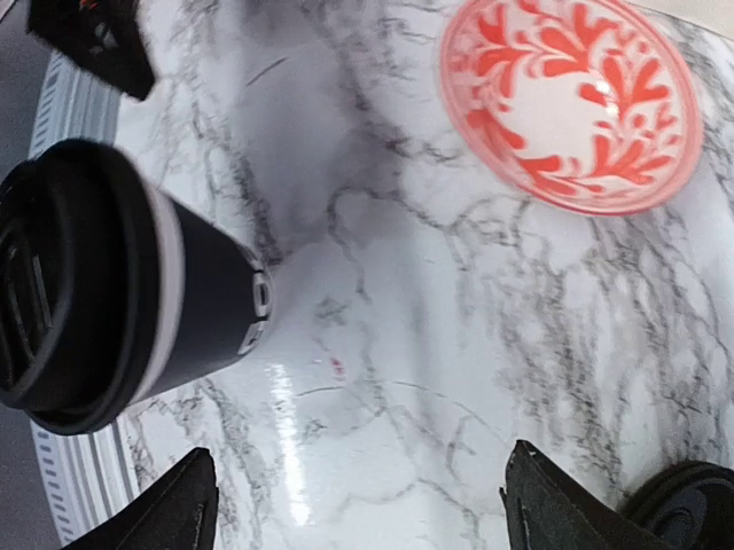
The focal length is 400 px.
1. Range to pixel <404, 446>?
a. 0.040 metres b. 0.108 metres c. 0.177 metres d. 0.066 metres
c. 0.177 metres
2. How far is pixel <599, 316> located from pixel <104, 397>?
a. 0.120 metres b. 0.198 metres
b. 0.198 metres
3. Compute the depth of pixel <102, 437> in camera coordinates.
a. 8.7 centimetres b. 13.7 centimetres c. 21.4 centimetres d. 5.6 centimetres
c. 21.4 centimetres
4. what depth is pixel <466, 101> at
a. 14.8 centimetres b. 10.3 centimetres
a. 14.8 centimetres
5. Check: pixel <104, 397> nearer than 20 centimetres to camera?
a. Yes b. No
a. Yes
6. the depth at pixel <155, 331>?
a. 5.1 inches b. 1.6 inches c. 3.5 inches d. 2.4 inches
c. 3.5 inches
